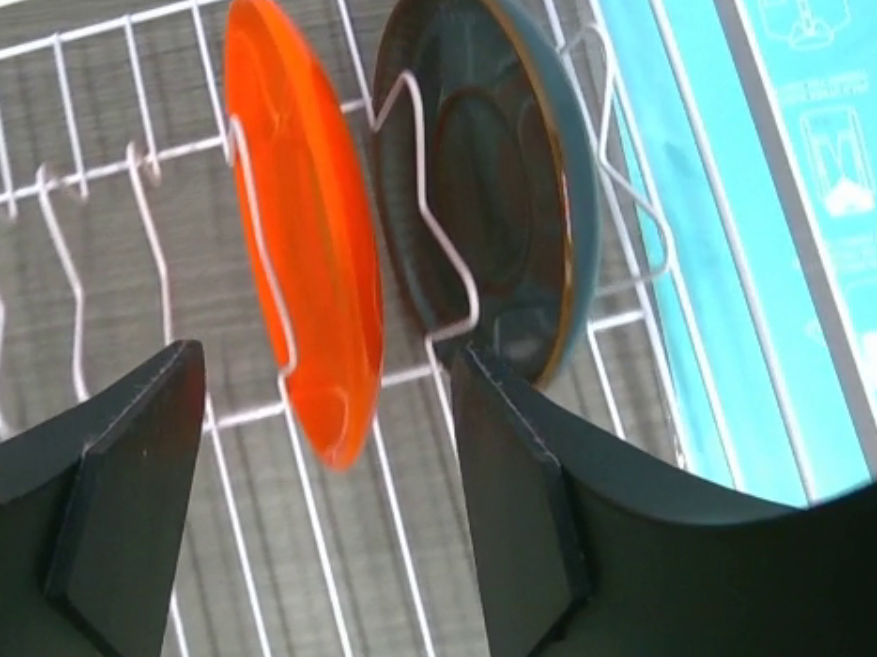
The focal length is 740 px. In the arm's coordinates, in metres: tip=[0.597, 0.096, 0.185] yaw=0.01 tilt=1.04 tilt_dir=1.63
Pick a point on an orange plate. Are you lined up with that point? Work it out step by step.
Orange plate: at (337, 276)
Where the gripper would land if lowered straight down: (336, 365)
Error right in the picture ≈ 0.001 m
Error up in the picture ≈ 0.020 m
Picture right, in the arm's axes = (cos(yaw), sin(yaw)) = (cos(0.01), sin(0.01)) = (1.000, 0.010)
Picture up, in the arm's axes = (-sin(yaw), cos(yaw)) = (-0.010, 1.000)
Move = error right · picture right + error up · picture up = 0.001 · (1.000, 0.010) + 0.020 · (-0.010, 1.000) = (0.001, 0.020) m
Target = tip + move = (0.597, 0.096) + (0.001, 0.020) = (0.598, 0.116) m
Length of the move = √(0.001² + 0.020²) = 0.02002 m
Lined up (within 0.02 m)? 0.02002 ≥ 0.02, so no
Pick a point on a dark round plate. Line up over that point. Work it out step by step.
Dark round plate: at (511, 173)
Where the gripper would land if lowered straight down: (336, 365)
Error right in the picture ≈ 0.050 m
Error up in the picture ≈ 0.058 m
Picture right, in the arm's axes = (cos(yaw), sin(yaw)) = (cos(0.01), sin(0.01)) = (1.000, 0.010)
Picture up, in the arm's axes = (-sin(yaw), cos(yaw)) = (-0.010, 1.000)
Move = error right · picture right + error up · picture up = 0.050 · (1.000, 0.010) + 0.058 · (-0.010, 1.000) = (0.049, 0.059) m
Target = tip + move = (0.597, 0.096) + (0.049, 0.059) = (0.646, 0.155) m
Length of the move = √(0.049² + 0.059²) = 0.077 m
Lined up before moving (within 0.02 m)? 0.077 ≥ 0.02, so no
